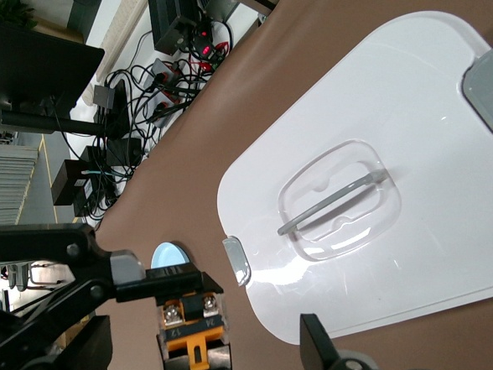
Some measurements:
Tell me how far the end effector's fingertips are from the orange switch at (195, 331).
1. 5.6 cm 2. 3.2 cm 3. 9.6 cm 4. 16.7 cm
2

